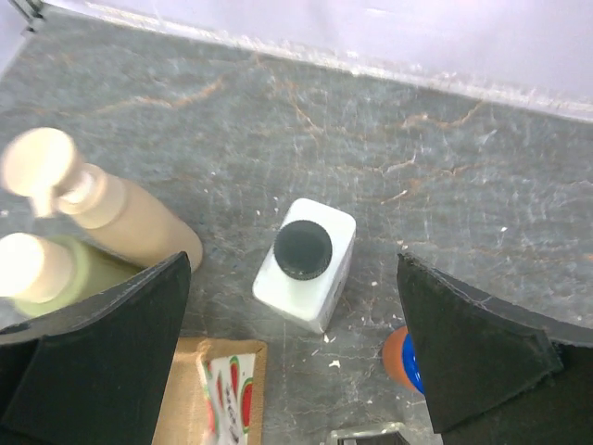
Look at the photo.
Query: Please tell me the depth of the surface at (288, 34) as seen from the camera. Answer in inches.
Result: Around 18.9 in.
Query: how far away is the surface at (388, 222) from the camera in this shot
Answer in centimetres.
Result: Somewhere near 40.0 cm.
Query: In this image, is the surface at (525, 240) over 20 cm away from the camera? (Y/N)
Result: Y.
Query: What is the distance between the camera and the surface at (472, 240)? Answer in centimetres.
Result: 38.3 cm or so.
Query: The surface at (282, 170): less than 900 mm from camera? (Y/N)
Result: Y.
